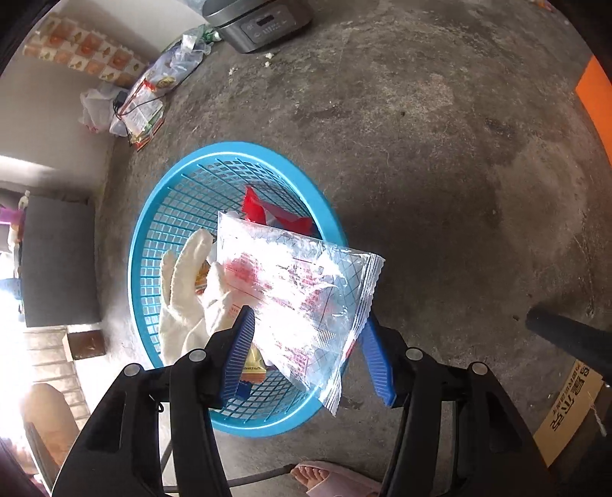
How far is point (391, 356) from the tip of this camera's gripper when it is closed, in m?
0.064

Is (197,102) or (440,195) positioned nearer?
(440,195)

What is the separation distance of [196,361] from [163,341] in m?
0.126

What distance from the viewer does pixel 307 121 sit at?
0.359 metres

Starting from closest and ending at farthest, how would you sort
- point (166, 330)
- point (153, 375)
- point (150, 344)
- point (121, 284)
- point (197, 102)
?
1. point (153, 375)
2. point (166, 330)
3. point (150, 344)
4. point (197, 102)
5. point (121, 284)

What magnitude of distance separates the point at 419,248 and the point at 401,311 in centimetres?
8.7

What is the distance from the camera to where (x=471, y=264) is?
0.254 metres

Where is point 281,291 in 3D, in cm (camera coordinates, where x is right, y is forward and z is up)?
(-1.1, 11.4, -1.9)

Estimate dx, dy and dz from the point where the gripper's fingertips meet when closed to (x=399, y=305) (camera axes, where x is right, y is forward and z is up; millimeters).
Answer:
(126, 160, -33)

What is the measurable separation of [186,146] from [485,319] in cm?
68.5

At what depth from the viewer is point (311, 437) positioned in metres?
0.321

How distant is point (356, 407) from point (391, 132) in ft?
1.385

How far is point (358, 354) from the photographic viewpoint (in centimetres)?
30.4

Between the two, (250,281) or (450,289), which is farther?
(450,289)

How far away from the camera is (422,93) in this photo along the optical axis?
0.285 m

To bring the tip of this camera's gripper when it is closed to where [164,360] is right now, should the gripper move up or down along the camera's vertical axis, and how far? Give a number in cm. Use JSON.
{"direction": "down", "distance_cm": 5.1}

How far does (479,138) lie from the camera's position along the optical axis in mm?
249

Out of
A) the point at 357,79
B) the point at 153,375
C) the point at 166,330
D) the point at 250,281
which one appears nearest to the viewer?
the point at 153,375

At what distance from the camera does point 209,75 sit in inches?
19.59

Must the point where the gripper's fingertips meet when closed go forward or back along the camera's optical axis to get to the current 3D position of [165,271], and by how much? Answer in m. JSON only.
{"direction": "forward", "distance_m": 0.047}

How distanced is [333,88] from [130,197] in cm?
66.3

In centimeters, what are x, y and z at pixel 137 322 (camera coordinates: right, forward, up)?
(-17.6, 19.4, -7.4)

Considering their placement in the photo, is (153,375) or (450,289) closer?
(153,375)

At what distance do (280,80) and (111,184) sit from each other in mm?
801

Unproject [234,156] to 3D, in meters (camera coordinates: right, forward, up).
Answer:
(-0.048, 0.147, 0.066)

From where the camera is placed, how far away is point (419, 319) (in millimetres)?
277

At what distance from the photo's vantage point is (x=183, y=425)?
0.042 m
